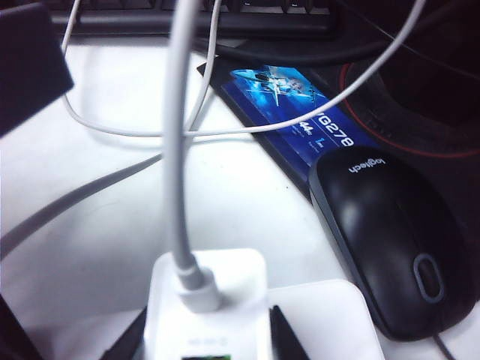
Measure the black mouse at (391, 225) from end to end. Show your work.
True size ≈ 9.2 cm
Edge pixels: (350, 147), (445, 328)
Size in pixels = sqrt((445 - 350)^2 + (328 - 147)^2) = 204 px
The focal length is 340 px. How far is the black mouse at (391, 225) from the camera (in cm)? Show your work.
Distance from the camera = focal length * true size / size in pixels = 340 * 9.2 / 204 = 15.3 cm
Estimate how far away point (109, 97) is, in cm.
23.6
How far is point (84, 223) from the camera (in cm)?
18.7
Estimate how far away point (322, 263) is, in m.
0.181
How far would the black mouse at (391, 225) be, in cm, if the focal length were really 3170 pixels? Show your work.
Distance from the camera = focal length * true size / size in pixels = 3170 * 9.2 / 204 = 143.0 cm
